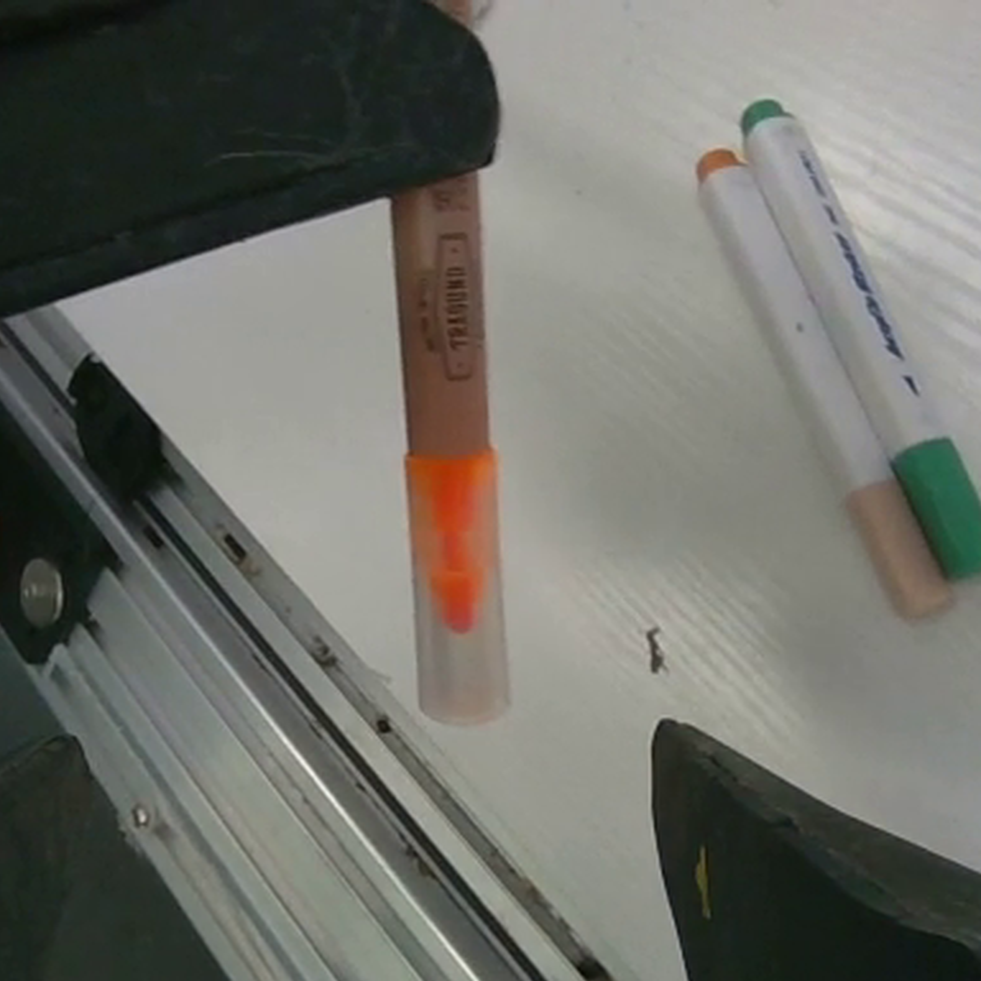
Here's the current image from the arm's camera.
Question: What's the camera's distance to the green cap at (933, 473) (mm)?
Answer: The camera is 214 mm from the green cap at (933, 473).

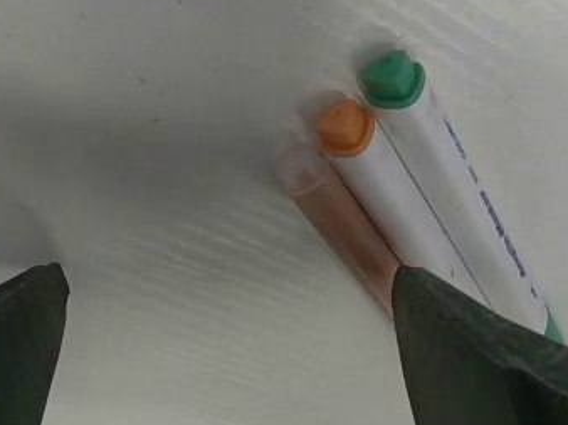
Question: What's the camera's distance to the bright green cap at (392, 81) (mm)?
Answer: The camera is 132 mm from the bright green cap at (392, 81).

